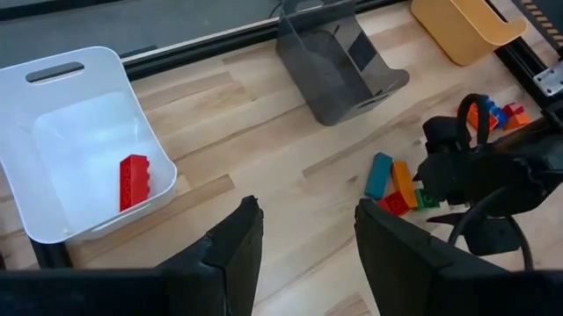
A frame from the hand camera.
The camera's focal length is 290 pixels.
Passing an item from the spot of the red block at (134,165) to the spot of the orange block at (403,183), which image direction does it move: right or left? Right.
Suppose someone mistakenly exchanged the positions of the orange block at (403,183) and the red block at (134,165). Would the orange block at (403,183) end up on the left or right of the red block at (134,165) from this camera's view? Left.
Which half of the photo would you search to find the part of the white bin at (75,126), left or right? Left.
